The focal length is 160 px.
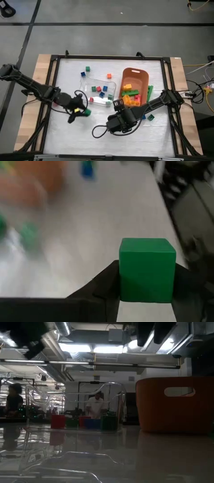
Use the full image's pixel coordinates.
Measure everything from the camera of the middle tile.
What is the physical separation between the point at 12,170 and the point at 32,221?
0.088 meters

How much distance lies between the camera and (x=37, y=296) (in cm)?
23.9

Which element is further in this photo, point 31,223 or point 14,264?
point 31,223

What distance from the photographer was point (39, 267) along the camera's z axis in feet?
0.863

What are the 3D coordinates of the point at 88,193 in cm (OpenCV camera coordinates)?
(-4.6, -11.9, 39.5)

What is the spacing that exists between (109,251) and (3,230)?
0.607ft

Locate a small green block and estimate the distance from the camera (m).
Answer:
(146,268), 0.080 m

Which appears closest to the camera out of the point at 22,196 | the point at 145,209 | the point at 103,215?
the point at 22,196

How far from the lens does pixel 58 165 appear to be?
1.089 ft

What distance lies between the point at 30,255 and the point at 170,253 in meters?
0.249

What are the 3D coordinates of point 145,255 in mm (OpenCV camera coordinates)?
(20, 7, 78)

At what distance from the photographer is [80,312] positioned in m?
0.039

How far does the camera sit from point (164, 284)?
8.1 cm

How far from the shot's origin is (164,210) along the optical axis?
45.1cm

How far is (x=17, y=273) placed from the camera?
9.78 inches

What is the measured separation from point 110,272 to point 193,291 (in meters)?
0.041

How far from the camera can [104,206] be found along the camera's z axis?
38.6 centimetres

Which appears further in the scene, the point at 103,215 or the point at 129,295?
the point at 103,215
